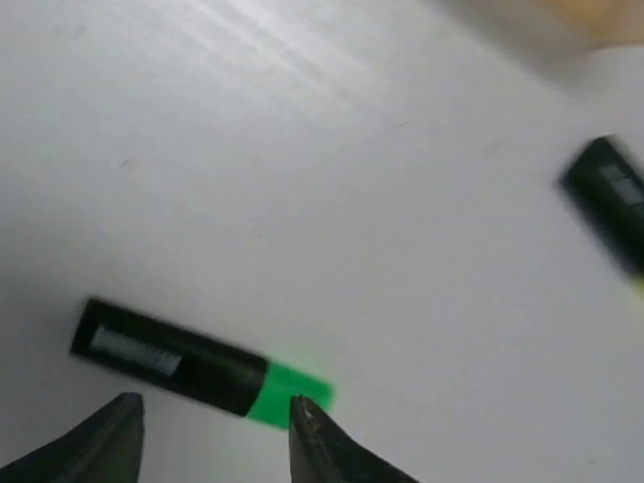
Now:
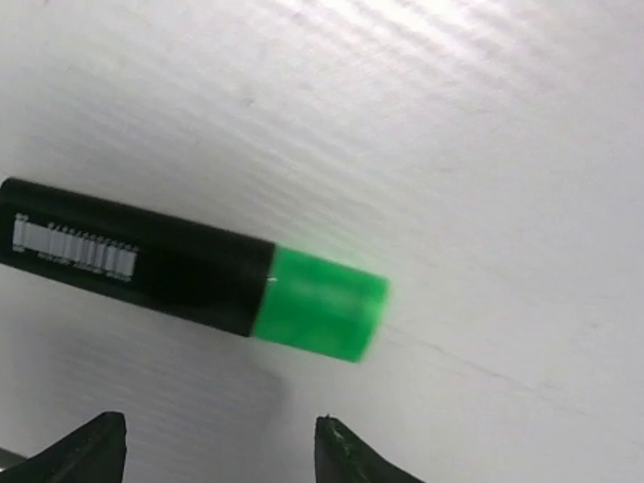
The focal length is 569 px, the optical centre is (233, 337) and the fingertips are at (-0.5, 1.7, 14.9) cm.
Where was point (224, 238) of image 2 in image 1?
[237, 354]
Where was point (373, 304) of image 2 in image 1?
[329, 399]
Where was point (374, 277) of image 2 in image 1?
[326, 383]
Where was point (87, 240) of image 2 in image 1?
[147, 346]
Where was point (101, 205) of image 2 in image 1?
[158, 324]
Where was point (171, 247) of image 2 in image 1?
[203, 356]
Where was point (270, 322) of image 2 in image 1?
[261, 408]
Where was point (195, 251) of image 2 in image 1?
[219, 360]
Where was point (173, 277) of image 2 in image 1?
[201, 375]
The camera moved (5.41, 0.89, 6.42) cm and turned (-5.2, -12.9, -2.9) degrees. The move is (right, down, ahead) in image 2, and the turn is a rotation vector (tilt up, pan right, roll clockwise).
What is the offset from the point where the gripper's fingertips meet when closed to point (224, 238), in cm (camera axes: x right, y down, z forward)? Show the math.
In image 1: (237, 354)
Lens distortion: small
Corrected for the turn = (237, 354) rotated by (5.2, 12.9, 2.9) degrees = (368, 305)
Parallax in x = 368 - 224 = 144 px
Pixels from centre = 368 - 233 = 135 px
Depth = (focal length * move right - pixels from centre * move ahead) / parallax = (569 * 5.41 - 135 * 6.42) / 144 = (3078.29 - 866.7) / 144 = 2211.59 / 144 = 15.4 cm
Right of the camera = (x - centre x) * depth / focal length = (224 - 233) * 15.4 / 569 = -0.2 cm
Down from the camera = (y - centre y) * depth / focal length = (238 - 337) * 15.4 / 569 = -2.7 cm
From the fingertips = (right, down, depth) - fingertips = (-0.2, -2.7, 15.4) - (-0.5, 1.7, 14.9) = (0.3, -4.4, 0.5) cm
Between the fingers? no
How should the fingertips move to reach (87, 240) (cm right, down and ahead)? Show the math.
In image 1: (147, 346)
Lens distortion: small
Corrected for the turn = (147, 346) rotated by (5.2, 12.9, 2.9) degrees = (277, 293)
Parallax in x = 277 - 87 = 190 px
Pixels from centre = 277 - 233 = 44 px
Depth = (focal length * move right - pixels from centre * move ahead) / parallax = (569 * 5.41 - 44 * 6.42) / 190 = (3078.29 - 282.48) / 190 = 2795.81 / 190 = 14.7 cm
Right of the camera = (x - centre x) * depth / focal length = (87 - 233) * 14.7 / 569 = -3.8 cm
Down from the camera = (y - centre y) * depth / focal length = (240 - 337) * 14.7 / 569 = -2.5 cm
From the fingertips = (right, down, depth) - fingertips = (-3.8, -2.5, 14.7) - (-0.5, 1.7, 14.9) = (-3.3, -4.2, -0.2) cm
Between the fingers? no
